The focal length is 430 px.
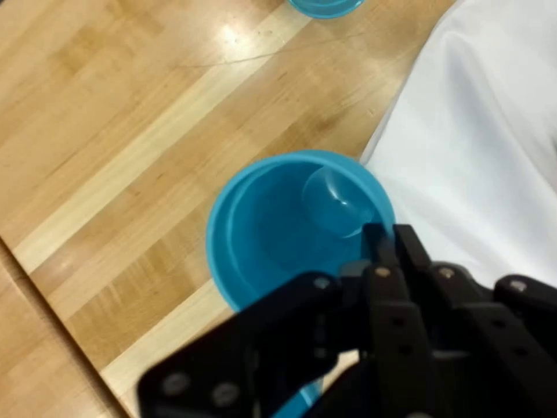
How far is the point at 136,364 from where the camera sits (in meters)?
0.36

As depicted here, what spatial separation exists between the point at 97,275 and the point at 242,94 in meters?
0.19

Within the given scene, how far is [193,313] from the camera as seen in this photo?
1.150 ft

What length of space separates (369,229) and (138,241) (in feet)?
0.83

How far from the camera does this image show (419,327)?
0.303ft

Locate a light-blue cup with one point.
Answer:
[268, 220]

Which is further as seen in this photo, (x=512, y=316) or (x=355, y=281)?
(x=355, y=281)

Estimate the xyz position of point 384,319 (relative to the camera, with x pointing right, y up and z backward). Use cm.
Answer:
(2.4, -2.5, -9.5)

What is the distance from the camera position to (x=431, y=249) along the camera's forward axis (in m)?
0.30

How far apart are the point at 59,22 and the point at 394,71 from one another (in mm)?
287

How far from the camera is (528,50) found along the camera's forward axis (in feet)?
0.96

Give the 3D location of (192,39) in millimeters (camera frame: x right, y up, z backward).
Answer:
(-69, 138, -353)

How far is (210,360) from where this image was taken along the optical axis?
0.294ft

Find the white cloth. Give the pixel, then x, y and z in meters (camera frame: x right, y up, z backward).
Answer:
(465, 173), at (0.136, 0.026, -0.299)

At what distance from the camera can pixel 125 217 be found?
1.198ft

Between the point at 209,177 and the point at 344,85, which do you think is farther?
the point at 209,177

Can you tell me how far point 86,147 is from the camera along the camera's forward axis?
0.37 m

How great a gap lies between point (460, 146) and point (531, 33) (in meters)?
0.10

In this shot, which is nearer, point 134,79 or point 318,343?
point 318,343
